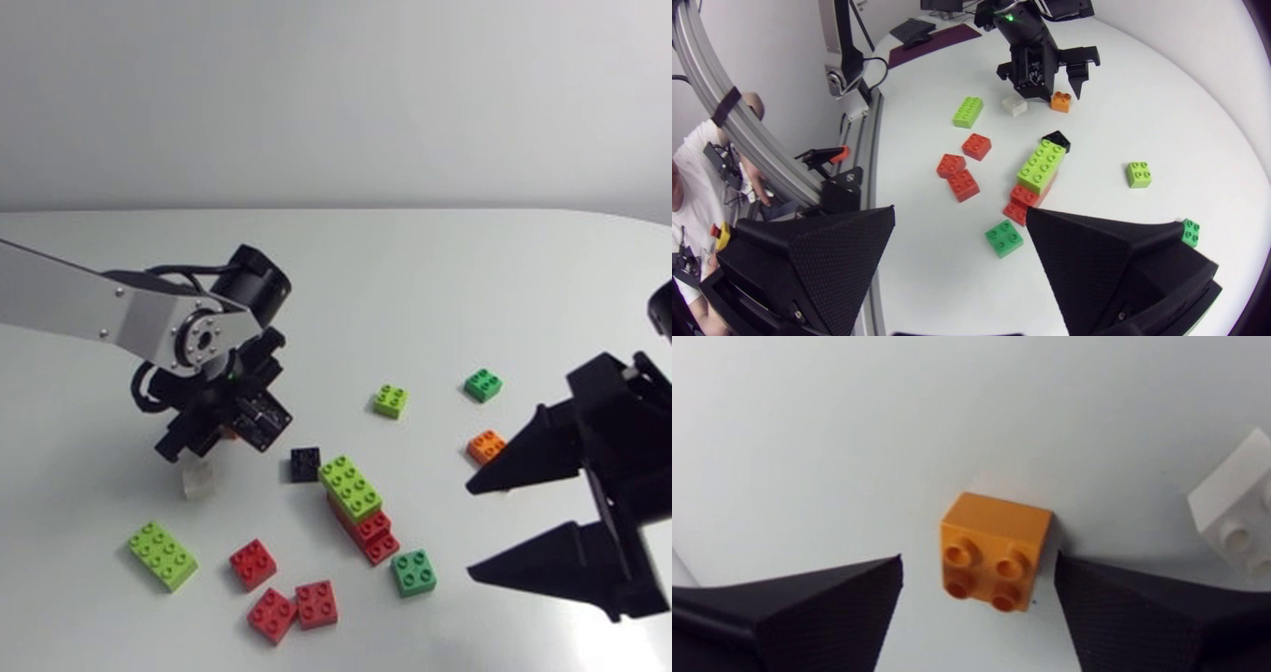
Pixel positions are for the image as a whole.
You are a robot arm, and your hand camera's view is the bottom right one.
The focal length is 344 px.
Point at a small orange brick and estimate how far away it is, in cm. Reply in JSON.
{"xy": [995, 549], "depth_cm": 9.9}
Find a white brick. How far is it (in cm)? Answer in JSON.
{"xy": [1258, 507], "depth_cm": 6.4}
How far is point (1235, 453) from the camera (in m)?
0.077
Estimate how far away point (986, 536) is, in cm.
9.8
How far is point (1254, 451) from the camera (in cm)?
6.9
